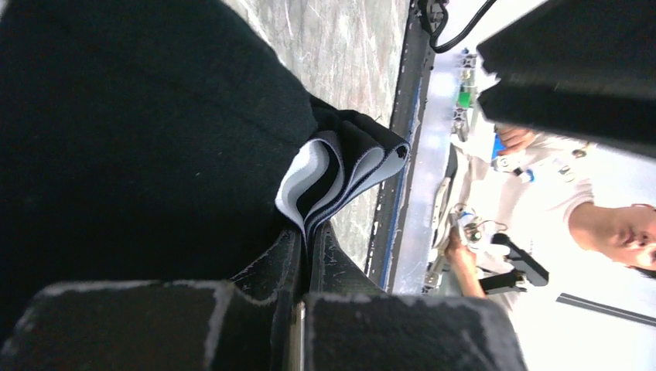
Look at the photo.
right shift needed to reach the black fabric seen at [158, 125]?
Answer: No
